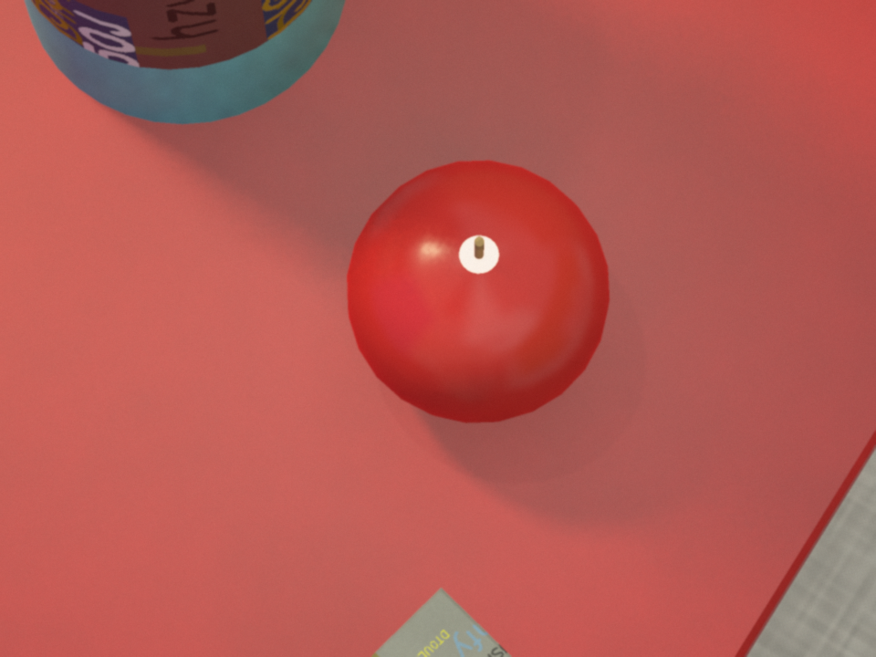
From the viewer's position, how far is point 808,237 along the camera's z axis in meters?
0.833

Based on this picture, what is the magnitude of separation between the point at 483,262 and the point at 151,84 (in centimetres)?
10.9

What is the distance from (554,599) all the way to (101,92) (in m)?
0.179

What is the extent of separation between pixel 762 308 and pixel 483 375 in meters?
0.094

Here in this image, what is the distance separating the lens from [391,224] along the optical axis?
0.779 metres

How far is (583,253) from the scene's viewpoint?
0.779 metres

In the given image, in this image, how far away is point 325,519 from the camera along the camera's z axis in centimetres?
81.2

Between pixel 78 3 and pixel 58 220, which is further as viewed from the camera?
pixel 58 220

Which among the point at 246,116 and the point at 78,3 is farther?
the point at 246,116

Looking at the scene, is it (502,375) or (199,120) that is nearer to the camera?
(502,375)

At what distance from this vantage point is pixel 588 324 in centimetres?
78.0

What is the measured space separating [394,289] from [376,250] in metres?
0.013

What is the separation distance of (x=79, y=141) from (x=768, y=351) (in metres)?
0.191

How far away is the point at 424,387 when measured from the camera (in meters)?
0.778

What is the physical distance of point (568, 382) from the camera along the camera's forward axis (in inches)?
31.04

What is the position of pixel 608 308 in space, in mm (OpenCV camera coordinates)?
(43, -5, 799)

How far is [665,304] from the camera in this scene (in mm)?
828

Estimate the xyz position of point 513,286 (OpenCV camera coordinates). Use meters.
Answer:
(0.018, -0.010, 0.767)

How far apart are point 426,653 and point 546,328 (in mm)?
90

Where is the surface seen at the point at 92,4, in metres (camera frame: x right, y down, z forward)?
(-0.084, -0.079, 0.771)

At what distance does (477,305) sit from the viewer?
30.14 inches
